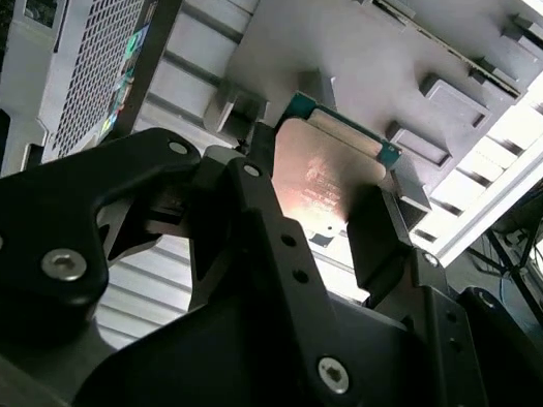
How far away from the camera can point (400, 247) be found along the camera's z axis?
0.12 m

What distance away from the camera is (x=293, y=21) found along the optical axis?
0.30 metres

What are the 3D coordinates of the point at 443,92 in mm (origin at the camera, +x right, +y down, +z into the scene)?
(135, -87, 315)

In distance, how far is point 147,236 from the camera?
0.10 m

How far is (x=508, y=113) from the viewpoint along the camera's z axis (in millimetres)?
340

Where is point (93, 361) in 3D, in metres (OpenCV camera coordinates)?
(-0.027, 0.024, 0.063)

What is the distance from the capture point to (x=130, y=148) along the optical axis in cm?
9.7

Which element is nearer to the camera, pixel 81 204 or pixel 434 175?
pixel 81 204

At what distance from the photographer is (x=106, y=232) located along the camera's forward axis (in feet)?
0.29

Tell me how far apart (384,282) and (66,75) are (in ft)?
0.53

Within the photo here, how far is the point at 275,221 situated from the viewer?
9.0cm

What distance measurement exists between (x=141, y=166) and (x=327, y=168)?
72mm

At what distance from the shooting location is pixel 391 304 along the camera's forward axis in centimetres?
10.9

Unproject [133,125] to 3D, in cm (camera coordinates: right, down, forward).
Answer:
(-11.3, -6.5, 34.3)

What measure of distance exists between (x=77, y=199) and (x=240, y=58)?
269mm

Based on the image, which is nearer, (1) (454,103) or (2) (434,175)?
(1) (454,103)

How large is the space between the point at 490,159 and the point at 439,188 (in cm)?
5.2

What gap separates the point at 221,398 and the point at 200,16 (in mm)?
305

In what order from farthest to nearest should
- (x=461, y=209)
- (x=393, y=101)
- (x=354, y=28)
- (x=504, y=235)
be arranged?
1. (x=504, y=235)
2. (x=461, y=209)
3. (x=393, y=101)
4. (x=354, y=28)

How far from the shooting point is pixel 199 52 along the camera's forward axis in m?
0.32

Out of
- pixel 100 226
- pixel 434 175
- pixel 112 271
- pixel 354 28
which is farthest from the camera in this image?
pixel 112 271

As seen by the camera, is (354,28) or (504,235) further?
(504,235)

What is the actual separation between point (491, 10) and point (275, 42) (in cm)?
16.0
